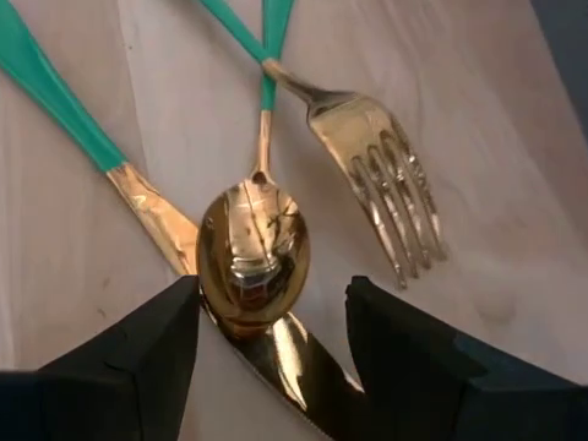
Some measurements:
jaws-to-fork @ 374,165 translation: Right by 1.3in / up by 1.2in / forward by 1.0in.
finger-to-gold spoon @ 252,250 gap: 0.5in.
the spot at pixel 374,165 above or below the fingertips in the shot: Above.
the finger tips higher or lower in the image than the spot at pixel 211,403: Higher.
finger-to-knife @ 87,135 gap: 3.4in.
